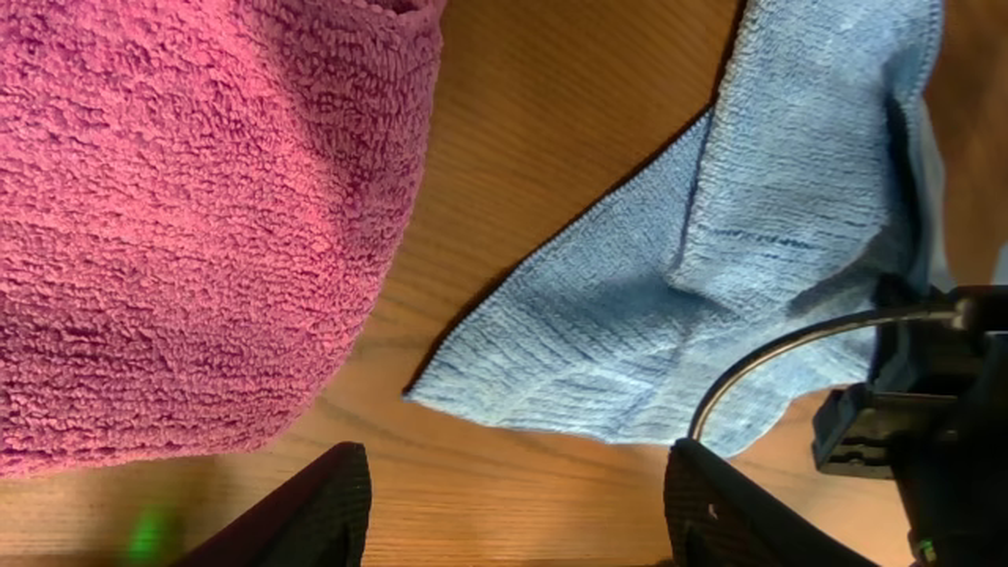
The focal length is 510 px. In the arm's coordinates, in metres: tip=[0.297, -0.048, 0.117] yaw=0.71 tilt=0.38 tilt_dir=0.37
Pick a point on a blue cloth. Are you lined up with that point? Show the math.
Blue cloth: at (736, 249)
Going straight down, the gripper lands at: (387, 197)
Gap right in the image ≈ 0.176 m
Gap up in the image ≈ -0.051 m
Image right, in the arm's axes = (cos(yaw), sin(yaw)) = (cos(0.71), sin(0.71)) = (0.758, 0.652)
Image up, in the arm's axes = (-sin(yaw), cos(yaw)) = (-0.652, 0.758)
Move = gap right × image right + gap up × image up = 0.176 × (0.758, 0.652) + (-0.051) × (-0.652, 0.758) = (0.167, 0.076) m
Goal = tip + move = (0.297, -0.048) + (0.167, 0.076) = (0.464, 0.028) m
Length of the move = √(0.167² + 0.076²) = 0.183 m
Lined up (within 0.02 m)? 0.183 ≥ 0.02, so no
